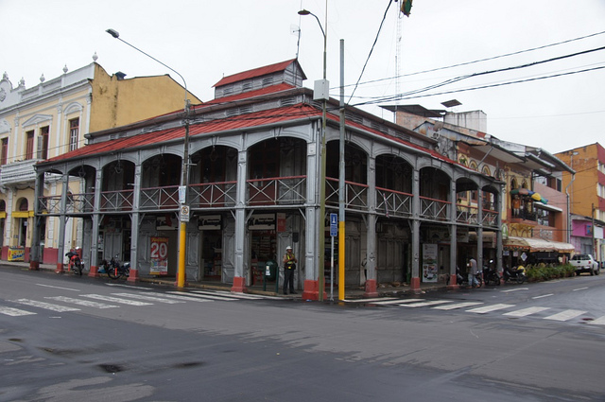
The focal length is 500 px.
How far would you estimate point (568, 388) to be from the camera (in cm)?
602

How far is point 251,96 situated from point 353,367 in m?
19.2

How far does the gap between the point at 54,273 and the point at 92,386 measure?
22.6 meters

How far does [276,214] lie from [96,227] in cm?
986

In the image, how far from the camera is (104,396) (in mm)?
5344

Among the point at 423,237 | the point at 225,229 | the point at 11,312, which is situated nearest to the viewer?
the point at 11,312

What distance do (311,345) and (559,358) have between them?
3872mm

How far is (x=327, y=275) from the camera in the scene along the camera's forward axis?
2088cm

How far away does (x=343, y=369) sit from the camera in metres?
6.69

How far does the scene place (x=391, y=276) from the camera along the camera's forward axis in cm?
2475

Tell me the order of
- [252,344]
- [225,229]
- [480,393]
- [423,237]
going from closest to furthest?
1. [480,393]
2. [252,344]
3. [225,229]
4. [423,237]

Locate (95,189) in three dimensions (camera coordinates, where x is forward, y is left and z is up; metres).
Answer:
(24.78, 10.33, 0.57)

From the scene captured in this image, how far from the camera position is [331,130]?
18109mm

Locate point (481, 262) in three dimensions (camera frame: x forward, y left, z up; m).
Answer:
(26.20, -9.47, -3.25)

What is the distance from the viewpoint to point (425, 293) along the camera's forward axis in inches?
824

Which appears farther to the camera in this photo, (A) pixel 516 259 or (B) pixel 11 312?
(A) pixel 516 259

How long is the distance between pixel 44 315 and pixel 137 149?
13178mm

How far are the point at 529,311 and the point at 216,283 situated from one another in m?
12.8

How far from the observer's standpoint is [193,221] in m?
23.7

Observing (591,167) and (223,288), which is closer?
(223,288)

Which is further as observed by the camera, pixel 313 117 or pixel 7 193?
pixel 7 193

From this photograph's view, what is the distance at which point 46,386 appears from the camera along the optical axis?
5.71 metres

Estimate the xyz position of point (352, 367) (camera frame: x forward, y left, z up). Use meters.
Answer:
(6.80, -0.68, -2.28)
